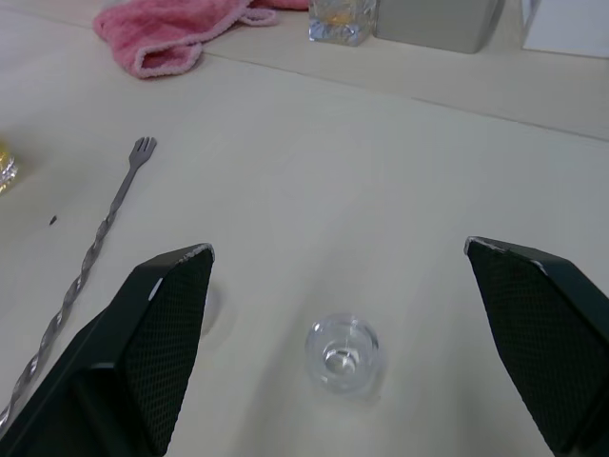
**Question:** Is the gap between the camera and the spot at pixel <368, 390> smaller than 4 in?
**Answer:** no

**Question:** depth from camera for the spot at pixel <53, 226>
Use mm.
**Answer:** 216 mm

